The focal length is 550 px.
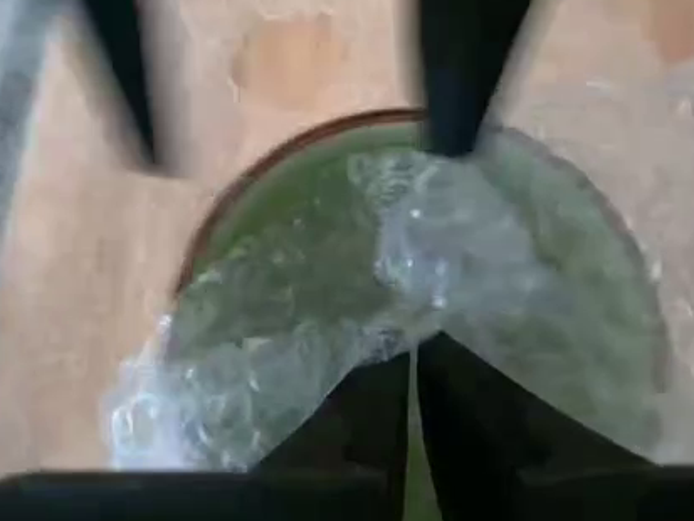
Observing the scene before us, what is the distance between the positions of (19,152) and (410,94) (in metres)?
0.171

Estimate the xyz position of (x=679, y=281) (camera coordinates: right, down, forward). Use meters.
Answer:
(0.121, 0.008, 0.193)

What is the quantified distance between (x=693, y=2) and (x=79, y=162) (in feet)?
0.903

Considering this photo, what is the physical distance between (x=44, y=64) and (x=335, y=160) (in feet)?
0.689

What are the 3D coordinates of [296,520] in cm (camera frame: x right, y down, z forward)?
(-0.3, 1.6, 3.4)

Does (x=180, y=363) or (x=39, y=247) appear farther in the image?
(x=39, y=247)

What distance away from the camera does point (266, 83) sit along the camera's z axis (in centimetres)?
24.0

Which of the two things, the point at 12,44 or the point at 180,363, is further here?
the point at 12,44

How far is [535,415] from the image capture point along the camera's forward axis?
0.068 meters

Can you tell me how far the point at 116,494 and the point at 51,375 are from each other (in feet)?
0.655

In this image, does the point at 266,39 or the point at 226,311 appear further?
the point at 266,39

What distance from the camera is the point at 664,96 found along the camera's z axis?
0.219 m

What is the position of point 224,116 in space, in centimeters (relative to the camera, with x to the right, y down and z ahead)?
(-5.2, -6.2, 23.7)

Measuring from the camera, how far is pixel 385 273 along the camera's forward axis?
0.336 feet

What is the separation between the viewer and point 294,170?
0.365ft

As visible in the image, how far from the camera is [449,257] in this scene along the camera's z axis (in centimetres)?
10.2

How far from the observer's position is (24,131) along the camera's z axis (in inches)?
9.61

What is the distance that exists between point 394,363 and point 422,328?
1.4 centimetres

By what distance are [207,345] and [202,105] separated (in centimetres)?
16.4

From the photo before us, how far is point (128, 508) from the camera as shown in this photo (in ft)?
0.112

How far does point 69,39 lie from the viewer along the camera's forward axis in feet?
0.851
